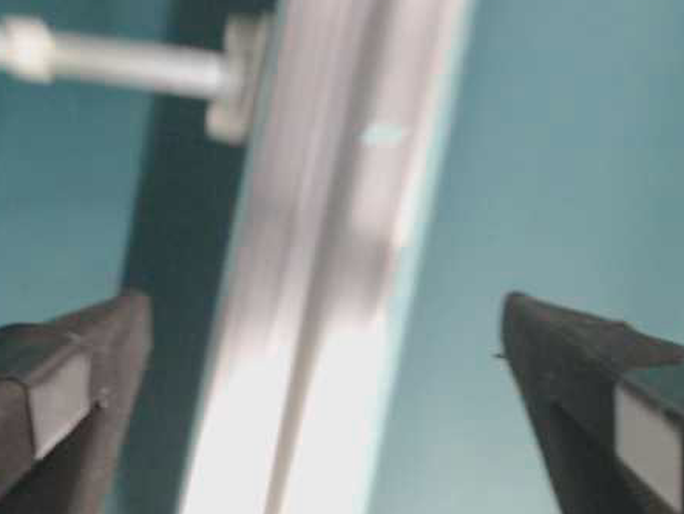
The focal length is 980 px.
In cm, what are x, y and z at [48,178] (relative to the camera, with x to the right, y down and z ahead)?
(-6.7, -1.8, 22.3)

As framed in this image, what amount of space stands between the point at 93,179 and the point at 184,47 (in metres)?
0.037

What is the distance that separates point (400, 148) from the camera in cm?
18.9

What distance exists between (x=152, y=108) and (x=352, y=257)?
0.211 feet

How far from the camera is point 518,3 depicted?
0.734 feet

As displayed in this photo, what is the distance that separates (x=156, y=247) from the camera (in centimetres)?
22.7

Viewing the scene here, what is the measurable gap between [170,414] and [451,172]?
87 millimetres

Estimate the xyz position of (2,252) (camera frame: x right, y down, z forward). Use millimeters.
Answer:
(-78, -1, 224)

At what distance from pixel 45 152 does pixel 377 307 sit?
0.285ft

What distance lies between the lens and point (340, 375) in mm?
195

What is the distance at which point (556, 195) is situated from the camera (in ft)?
0.759

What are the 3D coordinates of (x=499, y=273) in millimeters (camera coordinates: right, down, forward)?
(37, 4, 233)

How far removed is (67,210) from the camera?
225 mm

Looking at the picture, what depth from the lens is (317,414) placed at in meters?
0.196

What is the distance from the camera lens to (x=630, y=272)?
23.5 centimetres

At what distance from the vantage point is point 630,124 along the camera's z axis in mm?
230

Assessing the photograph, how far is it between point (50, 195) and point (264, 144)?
0.063m

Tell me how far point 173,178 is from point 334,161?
0.051m
